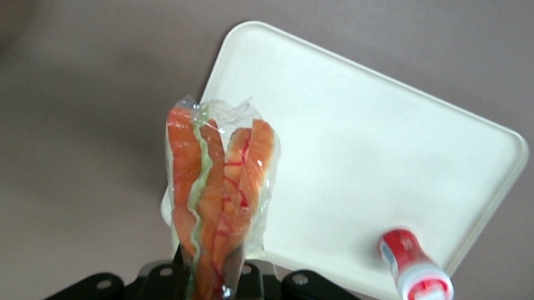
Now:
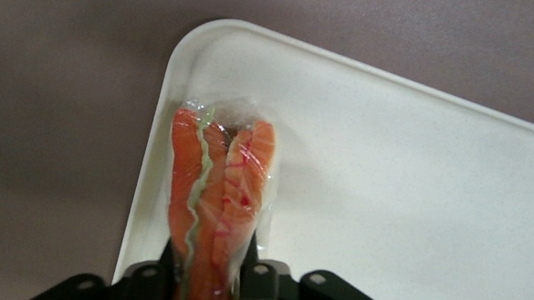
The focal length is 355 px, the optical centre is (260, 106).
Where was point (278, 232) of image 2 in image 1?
hidden
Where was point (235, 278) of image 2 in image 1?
moved
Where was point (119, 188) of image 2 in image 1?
hidden
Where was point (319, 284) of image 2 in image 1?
on the gripper
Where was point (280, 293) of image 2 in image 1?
on the gripper
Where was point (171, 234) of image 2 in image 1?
on the gripper
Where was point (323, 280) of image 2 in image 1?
on the gripper
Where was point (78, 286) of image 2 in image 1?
on the gripper
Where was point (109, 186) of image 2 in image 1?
hidden
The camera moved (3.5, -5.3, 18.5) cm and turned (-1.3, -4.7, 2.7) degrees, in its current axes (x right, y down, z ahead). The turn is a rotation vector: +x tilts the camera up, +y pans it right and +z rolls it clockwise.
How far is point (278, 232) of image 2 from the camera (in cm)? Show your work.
Same point in image 1: hidden, so can't triangulate
Depth by eye ≈ 22.2 cm
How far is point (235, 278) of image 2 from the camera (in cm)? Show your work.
Same point in image 1: it moved, so can't triangulate
Depth by eye ≈ 12.0 cm
